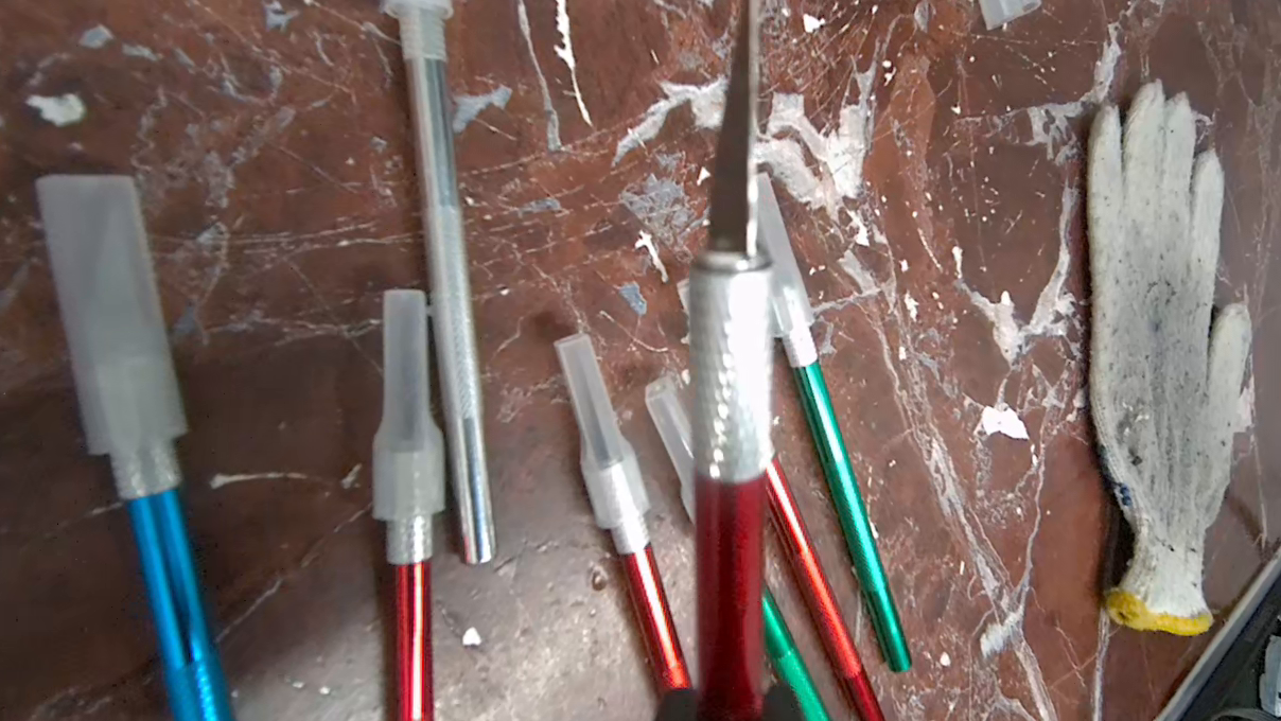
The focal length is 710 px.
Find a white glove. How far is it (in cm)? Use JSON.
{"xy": [1167, 377], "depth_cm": 31.5}
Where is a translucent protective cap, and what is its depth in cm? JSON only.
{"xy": [91, 218], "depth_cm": 10.9}
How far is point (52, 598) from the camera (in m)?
0.113
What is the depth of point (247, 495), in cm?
12.8
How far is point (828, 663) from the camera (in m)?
0.203
